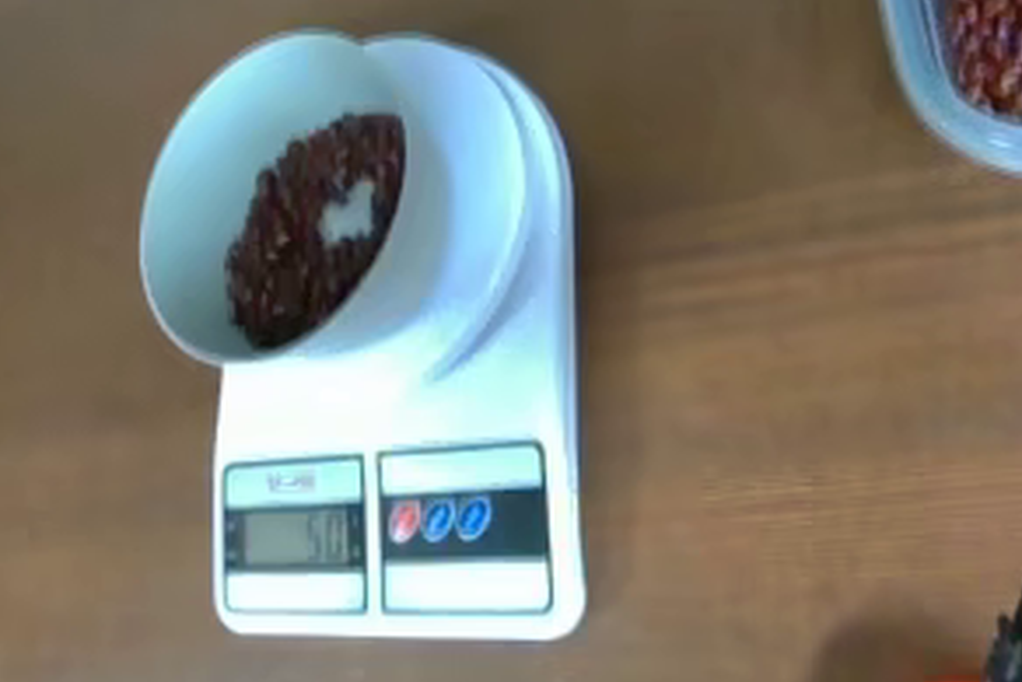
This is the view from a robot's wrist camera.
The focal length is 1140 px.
Determine the length of the scale.

Judging from the image, the scale is about 8.2 inches long.

Test: the scale width greater than 10 inches?

No

How much is the distance from the scale at (393, 456) to the display at (292, 536)?

The segment joining the scale at (393, 456) and the display at (292, 536) has a length of 2.1 inches.

